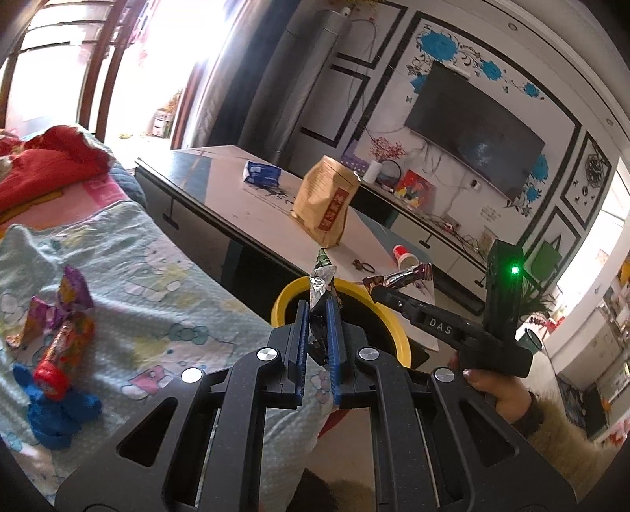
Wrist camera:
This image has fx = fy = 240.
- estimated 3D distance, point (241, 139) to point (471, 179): 7 feet
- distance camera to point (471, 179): 6 feet
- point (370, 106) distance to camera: 6 feet
